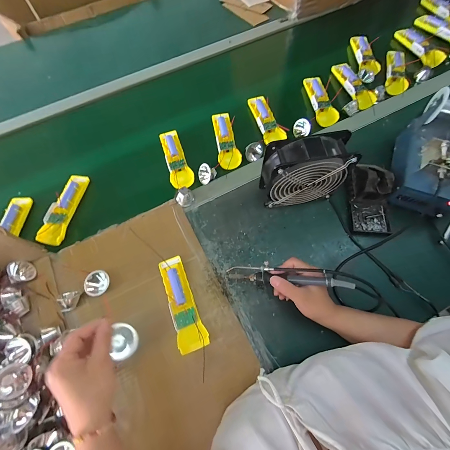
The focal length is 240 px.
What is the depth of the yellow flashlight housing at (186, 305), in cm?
43.1
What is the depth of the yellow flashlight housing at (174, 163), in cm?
56.9
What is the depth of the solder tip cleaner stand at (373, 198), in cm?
49.2
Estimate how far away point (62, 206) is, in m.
0.52
